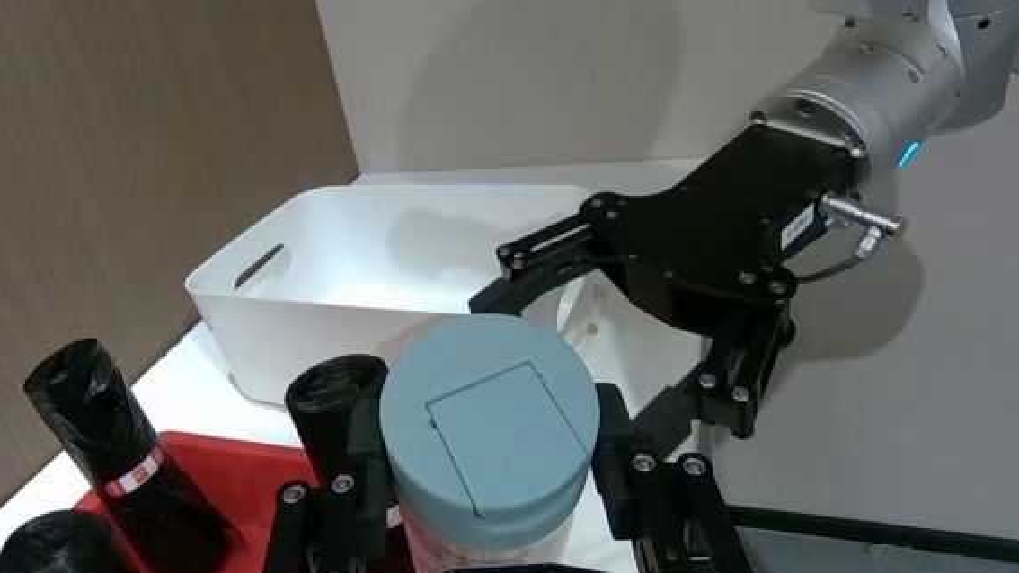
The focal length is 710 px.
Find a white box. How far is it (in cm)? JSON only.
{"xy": [351, 268], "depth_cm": 72.1}
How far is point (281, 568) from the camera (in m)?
0.140
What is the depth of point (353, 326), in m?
0.488
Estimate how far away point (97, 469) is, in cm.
38.1
